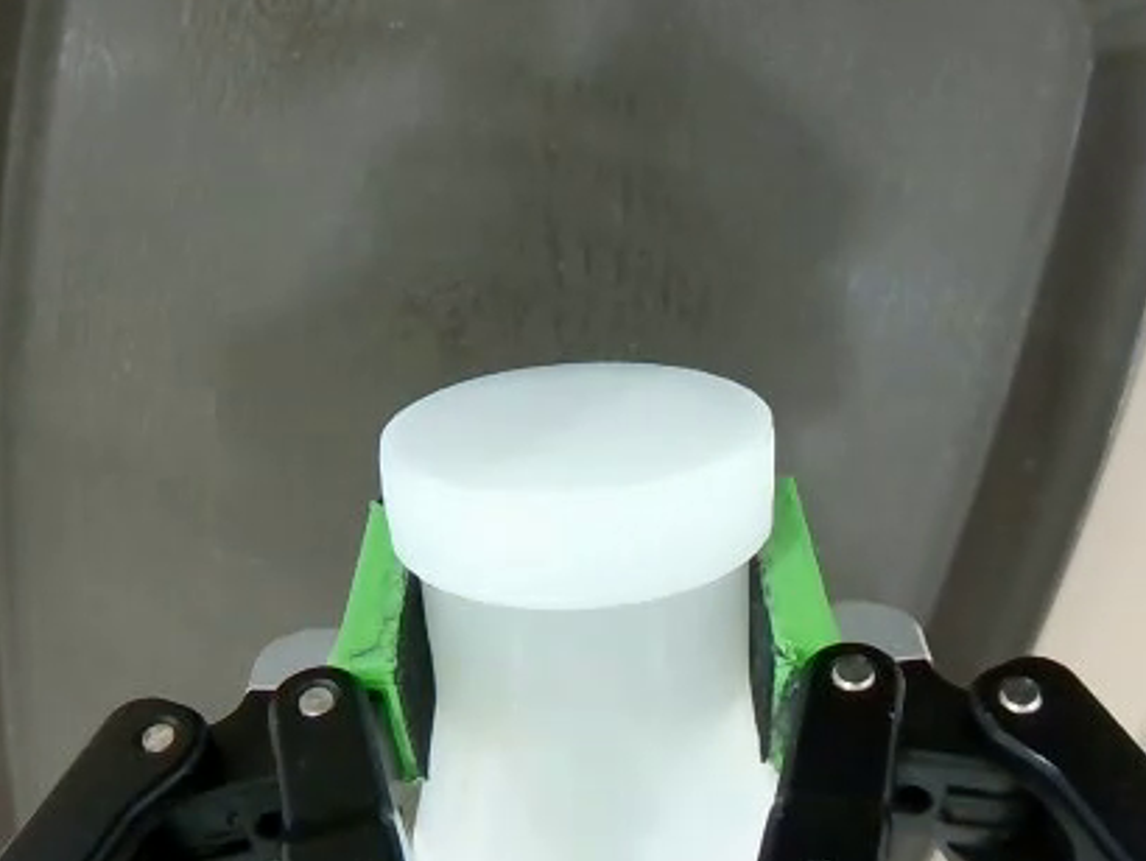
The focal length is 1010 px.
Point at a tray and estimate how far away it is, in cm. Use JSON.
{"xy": [521, 104], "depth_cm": 21.5}
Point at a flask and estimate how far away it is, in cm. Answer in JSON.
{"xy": [574, 471], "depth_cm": 12.0}
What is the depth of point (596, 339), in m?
0.228
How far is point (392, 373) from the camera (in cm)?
23.0
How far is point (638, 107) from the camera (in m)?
0.215
